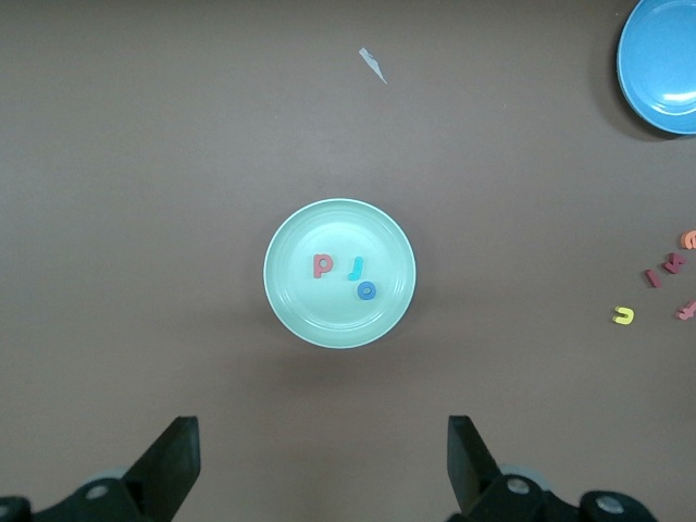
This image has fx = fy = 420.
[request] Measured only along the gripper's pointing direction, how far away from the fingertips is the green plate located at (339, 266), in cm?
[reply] 40.4
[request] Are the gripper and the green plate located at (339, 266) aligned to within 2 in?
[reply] yes
